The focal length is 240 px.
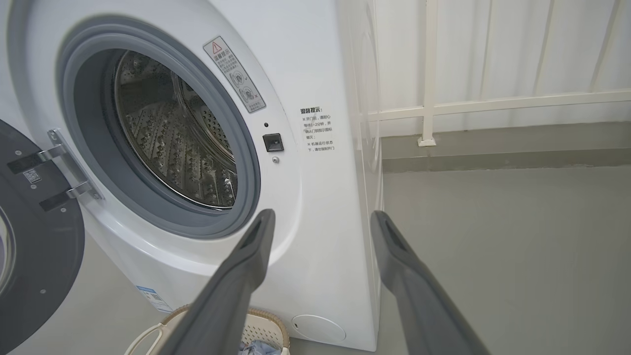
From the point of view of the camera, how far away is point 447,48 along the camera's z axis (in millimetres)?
870

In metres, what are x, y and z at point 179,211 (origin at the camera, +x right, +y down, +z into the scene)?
(-0.259, 0.061, 0.463)

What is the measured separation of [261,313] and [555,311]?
1.909 feet

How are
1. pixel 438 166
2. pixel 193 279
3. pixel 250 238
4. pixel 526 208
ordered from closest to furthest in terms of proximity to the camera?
1. pixel 250 238
2. pixel 193 279
3. pixel 526 208
4. pixel 438 166

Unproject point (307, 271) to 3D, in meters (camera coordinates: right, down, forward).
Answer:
(-0.010, 0.139, 0.366)

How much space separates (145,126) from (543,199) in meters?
1.124

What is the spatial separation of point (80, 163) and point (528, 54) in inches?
50.51

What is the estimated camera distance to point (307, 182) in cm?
27.9

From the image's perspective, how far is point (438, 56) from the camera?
891 mm

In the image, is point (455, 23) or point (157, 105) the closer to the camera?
point (157, 105)

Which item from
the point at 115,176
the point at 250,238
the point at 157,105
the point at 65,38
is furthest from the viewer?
the point at 157,105

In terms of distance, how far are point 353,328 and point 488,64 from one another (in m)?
0.969

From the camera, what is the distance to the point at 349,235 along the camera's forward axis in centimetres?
30.4

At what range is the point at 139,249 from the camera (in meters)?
0.468

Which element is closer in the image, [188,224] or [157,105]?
[188,224]

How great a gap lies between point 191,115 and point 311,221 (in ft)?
1.902

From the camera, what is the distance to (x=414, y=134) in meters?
1.086

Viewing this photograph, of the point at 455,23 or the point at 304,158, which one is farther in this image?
the point at 455,23

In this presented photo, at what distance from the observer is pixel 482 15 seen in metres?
0.787

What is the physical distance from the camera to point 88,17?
0.258 m

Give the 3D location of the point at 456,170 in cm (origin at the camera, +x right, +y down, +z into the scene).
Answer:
(57.0, -3.6, 96.2)

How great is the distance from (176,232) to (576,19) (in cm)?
128.6

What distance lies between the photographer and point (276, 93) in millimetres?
248
